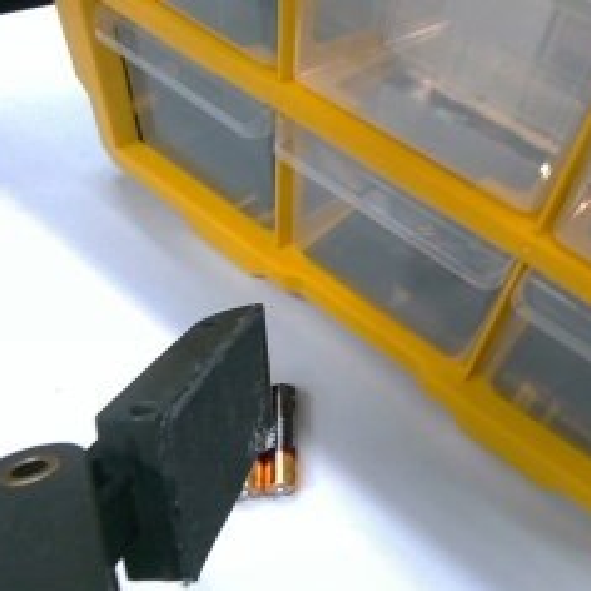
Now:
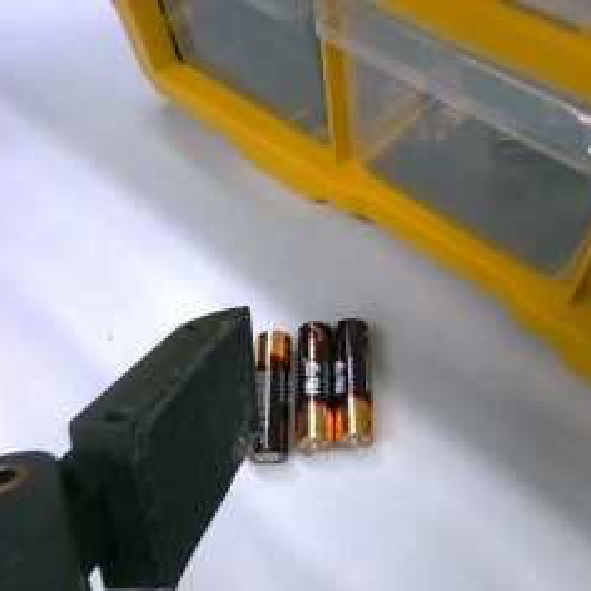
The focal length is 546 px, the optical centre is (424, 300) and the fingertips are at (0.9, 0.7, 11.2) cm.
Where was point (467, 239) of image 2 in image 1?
[384, 320]
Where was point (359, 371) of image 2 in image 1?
[287, 430]
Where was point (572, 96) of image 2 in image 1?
[467, 230]
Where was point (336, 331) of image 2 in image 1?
[270, 394]
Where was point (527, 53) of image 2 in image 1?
[435, 196]
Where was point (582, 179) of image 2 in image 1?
[473, 290]
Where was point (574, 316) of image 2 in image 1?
[468, 391]
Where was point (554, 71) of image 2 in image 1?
[455, 211]
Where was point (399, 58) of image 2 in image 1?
[339, 182]
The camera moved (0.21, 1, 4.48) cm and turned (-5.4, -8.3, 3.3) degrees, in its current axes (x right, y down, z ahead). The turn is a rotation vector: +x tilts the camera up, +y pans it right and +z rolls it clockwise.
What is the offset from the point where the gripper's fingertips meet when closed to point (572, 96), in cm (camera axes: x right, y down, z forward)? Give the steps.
Same point in image 1: (467, 230)
Lens distortion: small
Corrected for the turn = (467, 230) rotated by (5.4, 8.3, -3.3) degrees = (544, 170)
Disparity in y = 170 - 96 = 74 px
Pixels from centre = 170 - 300 = -130 px
Depth = (focal length · move down - pixels from centre · move ahead) / disparity = (546 · 1 - (-130) · 4.48) / 74 = (546 - (-582.4)) / 74 = 1128.4 / 74 = 15.2 cm
Right of the camera = (x - centre x) · depth / focal length = (572 - 424) · 15.2 / 546 = 4.1 cm
Down from the camera = (y - centre y) · depth / focal length = (96 - 300) · 15.2 / 546 = -5.7 cm
Offset = (right, down, depth) - fingertips = (4.1, -5.7, 15.2) - (0.9, 0.7, 11.2) = (3.2, -6.4, 4.0) cm
Between the fingers? no
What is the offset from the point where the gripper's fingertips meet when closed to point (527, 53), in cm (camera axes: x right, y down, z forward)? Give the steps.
Same point in image 1: (435, 196)
Lens distortion: small
Corrected for the turn = (435, 196) rotated by (5.4, 8.3, -3.3) degrees = (508, 137)
Disparity in y = 137 - 53 = 84 px
Pixels from centre = 137 - 300 = -163 px
Depth = (focal length · move down - pixels from centre · move ahead) / disparity = (546 · 1 - (-163) · 4.48) / 84 = (546 - (-730.24)) / 84 = 1276.24 / 84 = 15.2 cm
Right of the camera = (x - centre x) · depth / focal length = (527 - 424) · 15.2 / 546 = 2.9 cm
Down from the camera = (y - centre y) · depth / focal length = (53 - 300) · 15.2 / 546 = -6.9 cm
Offset = (right, down, depth) - fingertips = (2.9, -6.9, 15.2) - (0.9, 0.7, 11.2) = (2.0, -7.6, 4.0) cm
Between the fingers? no
